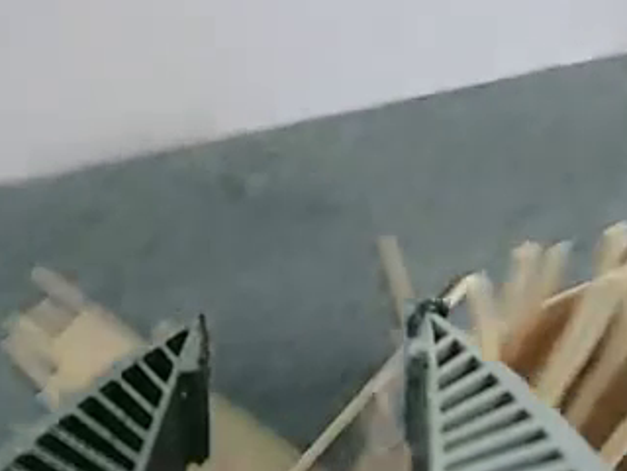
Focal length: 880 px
The z-distance from the camera to pixel (x=173, y=103) is 0.519 meters.
From the viewpoint of this photo, pixel (x=332, y=385) is 0.449 meters away.
By my estimate, pixel (x=38, y=93) is 0.477 meters from the camera.
In the real scene, pixel (x=63, y=295) and pixel (x=38, y=93) are separated by 0.112 meters, point to point.
